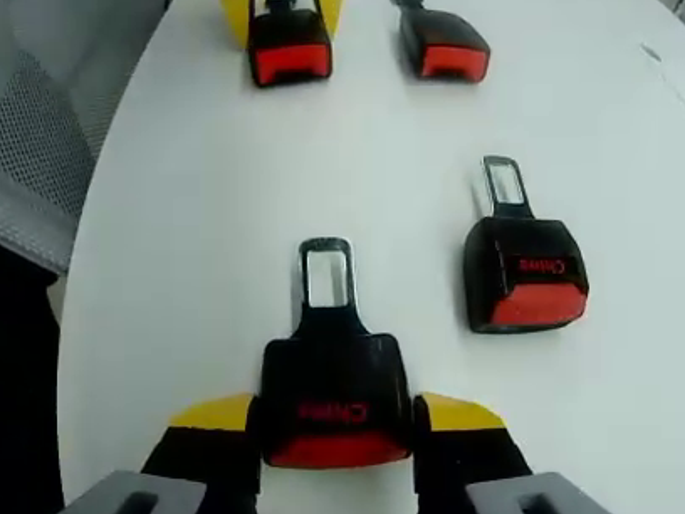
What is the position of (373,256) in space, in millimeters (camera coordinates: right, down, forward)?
(14, 0, 159)

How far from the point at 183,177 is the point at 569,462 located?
240 millimetres

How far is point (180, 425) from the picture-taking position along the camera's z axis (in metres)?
0.083

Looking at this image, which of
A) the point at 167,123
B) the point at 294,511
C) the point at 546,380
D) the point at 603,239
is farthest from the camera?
the point at 167,123

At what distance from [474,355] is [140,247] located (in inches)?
6.40

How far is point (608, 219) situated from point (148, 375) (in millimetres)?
262

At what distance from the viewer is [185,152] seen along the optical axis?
185 millimetres

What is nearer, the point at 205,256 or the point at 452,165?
the point at 205,256

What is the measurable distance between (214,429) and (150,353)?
6.9cm

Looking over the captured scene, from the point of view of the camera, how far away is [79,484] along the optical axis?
101mm

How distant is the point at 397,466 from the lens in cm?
11.8

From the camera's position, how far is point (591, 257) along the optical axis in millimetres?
163

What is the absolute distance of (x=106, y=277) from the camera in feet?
0.484

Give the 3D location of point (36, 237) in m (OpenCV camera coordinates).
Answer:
(-0.167, -0.010, 0.142)

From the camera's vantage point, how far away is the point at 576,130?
0.212 m

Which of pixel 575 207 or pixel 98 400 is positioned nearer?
pixel 98 400

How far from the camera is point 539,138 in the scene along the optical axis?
0.665ft

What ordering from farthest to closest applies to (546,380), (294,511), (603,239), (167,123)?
(167,123) > (603,239) > (546,380) > (294,511)

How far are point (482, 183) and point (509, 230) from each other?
1.97 inches

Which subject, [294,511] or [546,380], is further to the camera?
[546,380]

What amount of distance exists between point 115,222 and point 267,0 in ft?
0.746

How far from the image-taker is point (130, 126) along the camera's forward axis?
0.196 m

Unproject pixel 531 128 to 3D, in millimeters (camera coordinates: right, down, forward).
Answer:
(129, -86, 207)
